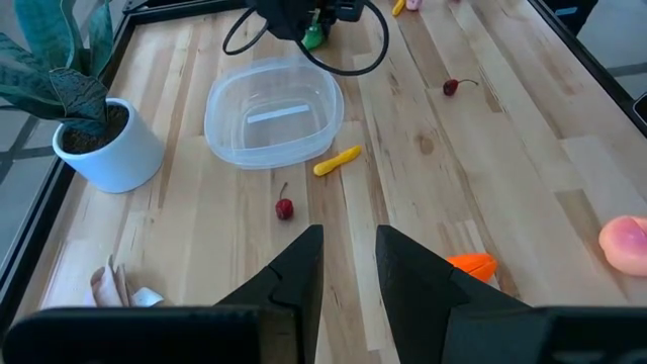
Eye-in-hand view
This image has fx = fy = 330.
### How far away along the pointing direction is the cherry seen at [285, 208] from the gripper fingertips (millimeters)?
239 mm from the fingertips.

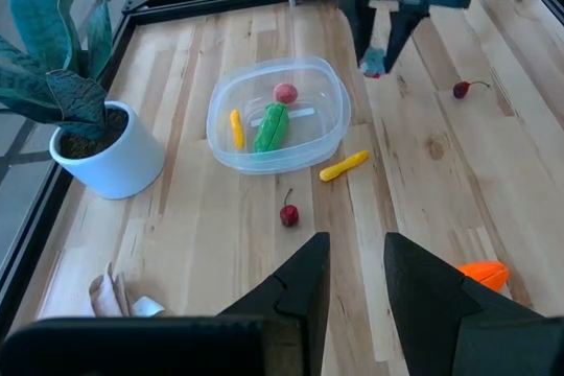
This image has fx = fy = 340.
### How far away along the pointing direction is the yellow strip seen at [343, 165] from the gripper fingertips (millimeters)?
290 mm from the fingertips.

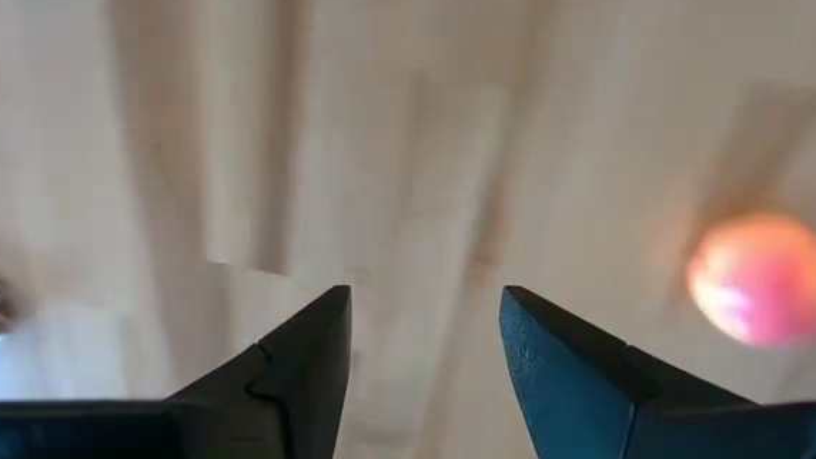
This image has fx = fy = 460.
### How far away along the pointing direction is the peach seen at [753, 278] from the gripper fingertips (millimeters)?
72 mm from the fingertips.

